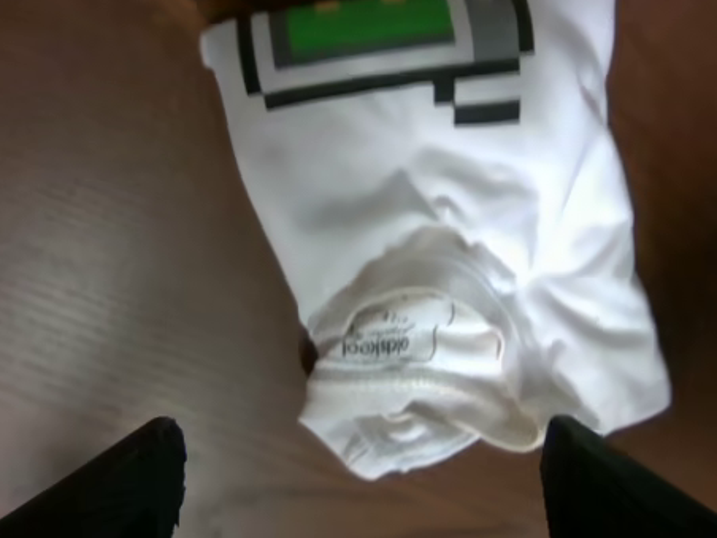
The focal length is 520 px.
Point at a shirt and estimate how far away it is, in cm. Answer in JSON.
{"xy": [444, 245], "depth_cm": 21.7}
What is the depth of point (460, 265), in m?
0.219
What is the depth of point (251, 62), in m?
0.182
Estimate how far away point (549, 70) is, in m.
0.192
